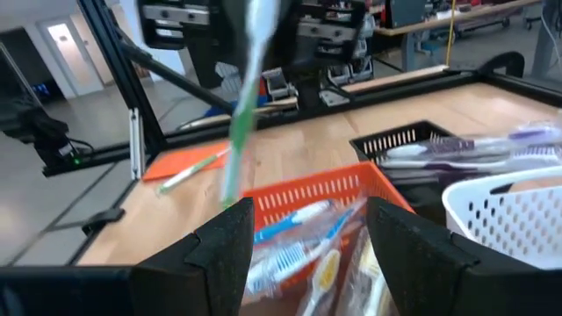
Considering only the image's vertical axis, the way the black basket seen at (424,127) lies from the white basket seen at (510,220) is up.
The side of the image the yellow toothbrush seen at (325,276) must move toward to reach the black basket seen at (424,127) is the right.
From the camera's view, the hand is located, with respect to the white basket seen at (510,220), on the left.
Toward the orange basket seen at (338,184), the white basket seen at (510,220) needs a camera-frame move of 0.114 meters to the left, 0.019 meters up and 0.102 meters forward.
Pushing the yellow toothbrush seen at (325,276) to the black basket seen at (424,127) moves it, in depth from the camera, farther
the on-screen vertical direction for getting the yellow toothbrush seen at (325,276) to the white basket seen at (510,220) is up
